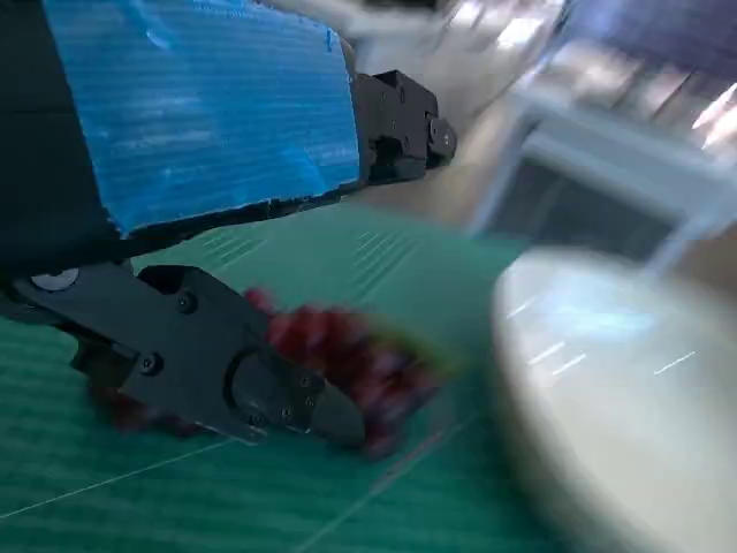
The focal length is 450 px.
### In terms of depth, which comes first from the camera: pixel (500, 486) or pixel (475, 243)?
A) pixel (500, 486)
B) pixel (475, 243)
A) pixel (500, 486)

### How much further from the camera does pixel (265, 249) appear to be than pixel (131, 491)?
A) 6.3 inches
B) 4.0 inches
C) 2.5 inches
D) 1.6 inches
A) 6.3 inches

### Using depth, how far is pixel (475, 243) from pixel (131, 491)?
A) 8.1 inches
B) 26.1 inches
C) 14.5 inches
C) 14.5 inches

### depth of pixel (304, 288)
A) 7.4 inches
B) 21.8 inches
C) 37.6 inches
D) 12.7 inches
D) 12.7 inches

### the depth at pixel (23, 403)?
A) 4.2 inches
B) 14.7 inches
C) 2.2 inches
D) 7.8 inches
D) 7.8 inches

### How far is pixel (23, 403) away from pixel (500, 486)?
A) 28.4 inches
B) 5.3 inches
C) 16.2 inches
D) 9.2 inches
D) 9.2 inches

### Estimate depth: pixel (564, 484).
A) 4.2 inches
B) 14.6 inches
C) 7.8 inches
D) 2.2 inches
C) 7.8 inches

